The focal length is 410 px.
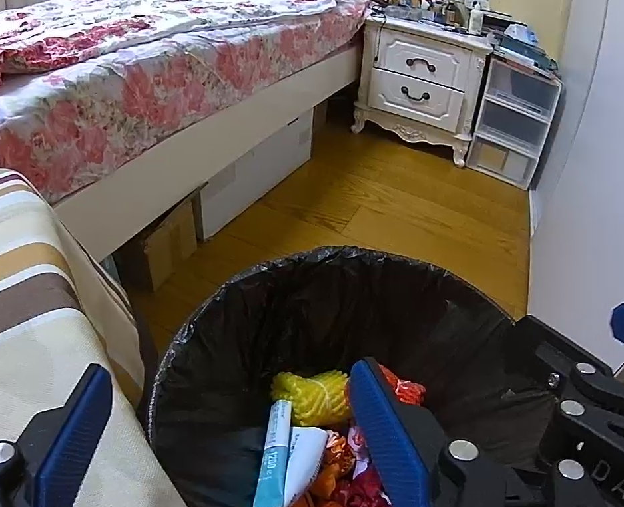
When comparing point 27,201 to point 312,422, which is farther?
point 312,422

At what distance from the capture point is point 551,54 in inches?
59.70

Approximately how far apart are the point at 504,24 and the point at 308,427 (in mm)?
1841

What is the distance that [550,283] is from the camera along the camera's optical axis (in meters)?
0.94

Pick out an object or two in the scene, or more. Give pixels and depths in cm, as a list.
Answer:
- black-lined trash bin (331,285): 31.9 cm
- white nightstand (421,76): 150.4 cm
- teal-and-white tube (275,455): 26.0 cm

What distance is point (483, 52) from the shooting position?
134.7 centimetres

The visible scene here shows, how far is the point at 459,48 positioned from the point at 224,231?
1.14m

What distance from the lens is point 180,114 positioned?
765mm

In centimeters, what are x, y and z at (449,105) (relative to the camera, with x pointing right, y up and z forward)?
(58.1, 59.3, 152.7)

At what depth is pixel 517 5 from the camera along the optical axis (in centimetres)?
146.8

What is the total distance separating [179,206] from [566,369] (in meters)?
0.93

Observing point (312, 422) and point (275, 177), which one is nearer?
point (312, 422)

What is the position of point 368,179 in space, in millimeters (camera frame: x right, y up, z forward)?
(214, 269, 1488)

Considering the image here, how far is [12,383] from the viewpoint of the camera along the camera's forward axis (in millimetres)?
127

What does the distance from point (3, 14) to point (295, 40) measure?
155.9 centimetres

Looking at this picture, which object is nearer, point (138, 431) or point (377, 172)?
point (138, 431)

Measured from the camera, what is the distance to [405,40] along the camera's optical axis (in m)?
1.45

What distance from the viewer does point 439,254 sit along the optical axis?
3.971ft
